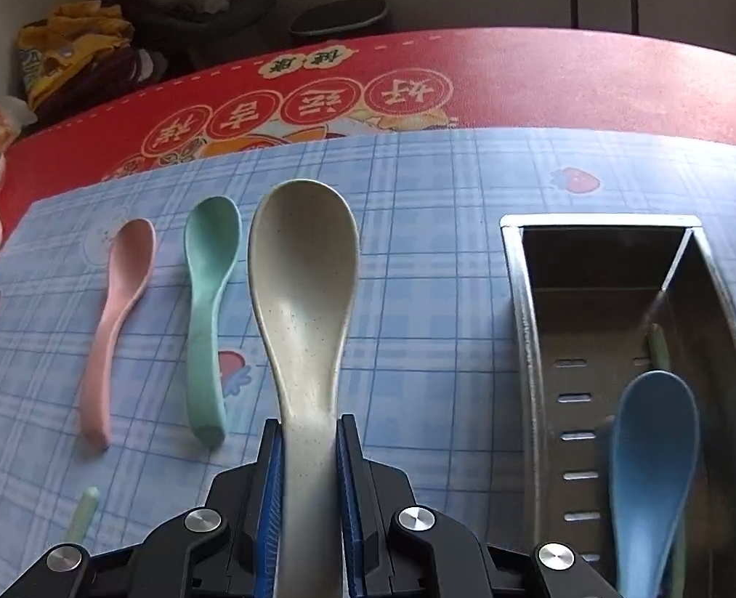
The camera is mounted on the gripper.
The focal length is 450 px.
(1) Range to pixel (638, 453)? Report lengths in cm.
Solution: 14
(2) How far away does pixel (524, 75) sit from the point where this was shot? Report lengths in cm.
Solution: 33
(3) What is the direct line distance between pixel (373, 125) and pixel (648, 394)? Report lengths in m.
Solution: 0.25
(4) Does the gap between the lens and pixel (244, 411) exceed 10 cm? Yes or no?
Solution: yes
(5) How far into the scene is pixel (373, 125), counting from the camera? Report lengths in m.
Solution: 0.31
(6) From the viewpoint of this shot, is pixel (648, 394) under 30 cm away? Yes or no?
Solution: yes
